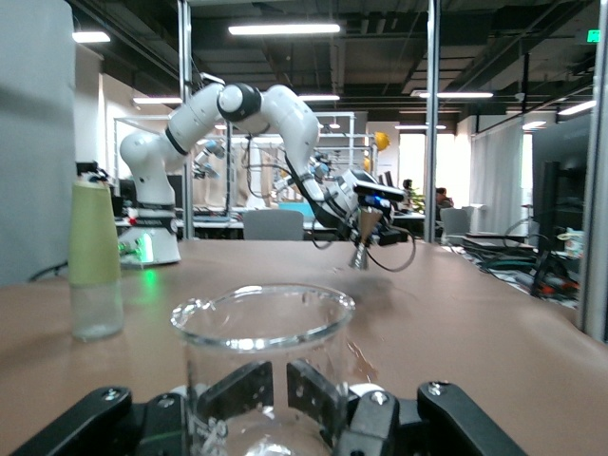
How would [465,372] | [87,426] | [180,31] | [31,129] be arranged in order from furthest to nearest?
[180,31]
[31,129]
[465,372]
[87,426]

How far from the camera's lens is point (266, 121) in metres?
1.005

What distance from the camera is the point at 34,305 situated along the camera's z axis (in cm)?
72.7

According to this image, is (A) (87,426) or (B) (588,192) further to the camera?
(B) (588,192)

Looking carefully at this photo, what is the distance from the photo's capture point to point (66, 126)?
1816 millimetres

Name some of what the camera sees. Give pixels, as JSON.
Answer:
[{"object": "beaker", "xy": [261, 356]}]

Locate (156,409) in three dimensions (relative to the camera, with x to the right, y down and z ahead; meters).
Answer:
(-0.044, 0.053, 0.107)

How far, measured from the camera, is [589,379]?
44.3 cm

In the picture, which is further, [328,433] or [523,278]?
[523,278]

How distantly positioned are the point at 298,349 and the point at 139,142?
1.076 m

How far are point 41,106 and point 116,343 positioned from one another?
159.8cm

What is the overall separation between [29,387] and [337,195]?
0.673 meters

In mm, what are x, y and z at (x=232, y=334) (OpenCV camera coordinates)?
(-27, 38, 132)

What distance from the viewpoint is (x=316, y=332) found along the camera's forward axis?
0.104 m

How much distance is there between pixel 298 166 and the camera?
3.103 feet

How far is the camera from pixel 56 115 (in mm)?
1742

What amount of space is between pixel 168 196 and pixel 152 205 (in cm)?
5.6

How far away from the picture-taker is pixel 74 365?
47.4 cm
